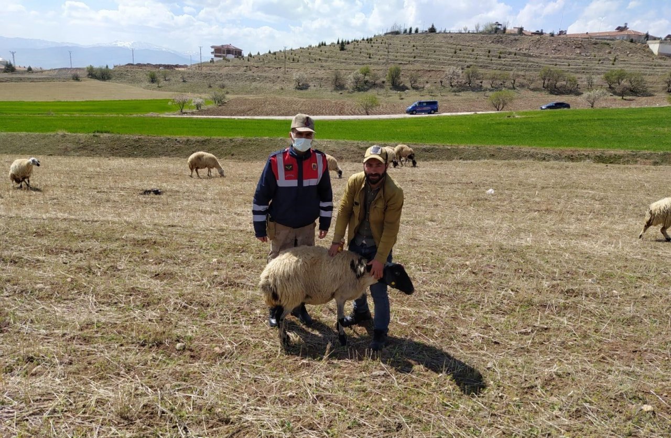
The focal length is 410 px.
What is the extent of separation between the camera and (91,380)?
4195 mm

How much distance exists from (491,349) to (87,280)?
5.99 m

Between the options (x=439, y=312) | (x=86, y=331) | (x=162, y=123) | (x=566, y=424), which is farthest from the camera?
(x=162, y=123)

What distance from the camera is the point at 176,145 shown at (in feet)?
85.8

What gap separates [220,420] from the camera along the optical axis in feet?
12.5

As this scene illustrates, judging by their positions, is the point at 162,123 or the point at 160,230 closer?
the point at 160,230

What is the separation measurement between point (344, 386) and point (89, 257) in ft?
17.7

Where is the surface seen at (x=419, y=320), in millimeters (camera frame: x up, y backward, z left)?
(-1428, -5773, -1188)

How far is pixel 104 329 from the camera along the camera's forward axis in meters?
5.14

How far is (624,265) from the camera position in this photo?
7.79 metres

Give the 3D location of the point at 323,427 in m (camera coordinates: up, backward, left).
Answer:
(-1.90, -3.74, 0.11)

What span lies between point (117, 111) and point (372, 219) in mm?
54430

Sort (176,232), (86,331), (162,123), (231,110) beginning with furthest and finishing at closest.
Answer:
(231,110)
(162,123)
(176,232)
(86,331)

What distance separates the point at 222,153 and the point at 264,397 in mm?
23376

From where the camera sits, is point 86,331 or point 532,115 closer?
point 86,331

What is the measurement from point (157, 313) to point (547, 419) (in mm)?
4818

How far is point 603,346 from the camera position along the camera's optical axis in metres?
5.18

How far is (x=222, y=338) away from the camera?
5125mm

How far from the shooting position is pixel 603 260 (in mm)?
8008

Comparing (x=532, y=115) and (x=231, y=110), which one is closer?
(x=532, y=115)

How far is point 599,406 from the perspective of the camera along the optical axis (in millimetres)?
4082

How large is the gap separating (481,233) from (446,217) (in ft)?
5.44

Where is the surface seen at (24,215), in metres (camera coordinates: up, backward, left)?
(0.07, -9.60, 7.31)
